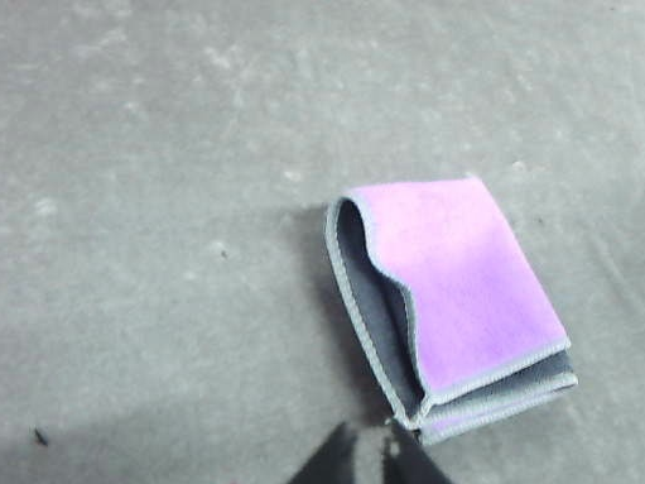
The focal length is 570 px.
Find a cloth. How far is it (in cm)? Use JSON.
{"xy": [461, 334], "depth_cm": 28.8}
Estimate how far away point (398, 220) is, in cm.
29.7
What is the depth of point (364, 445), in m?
0.265
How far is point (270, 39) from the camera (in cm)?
37.6
